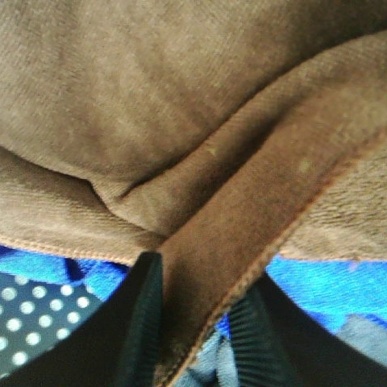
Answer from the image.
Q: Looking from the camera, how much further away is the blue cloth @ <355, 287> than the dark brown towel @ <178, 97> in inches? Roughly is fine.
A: ~1 inch.
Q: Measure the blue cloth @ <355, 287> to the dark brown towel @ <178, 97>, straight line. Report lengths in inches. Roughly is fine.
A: ~4 inches.
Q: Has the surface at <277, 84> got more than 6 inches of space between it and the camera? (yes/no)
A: No.
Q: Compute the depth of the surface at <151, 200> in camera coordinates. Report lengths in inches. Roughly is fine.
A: ~6 inches.
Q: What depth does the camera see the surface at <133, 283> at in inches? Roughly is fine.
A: ~4 inches.
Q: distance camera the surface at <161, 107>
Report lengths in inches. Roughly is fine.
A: ~5 inches.
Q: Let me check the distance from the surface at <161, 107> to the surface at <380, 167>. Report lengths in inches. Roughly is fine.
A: ~3 inches.
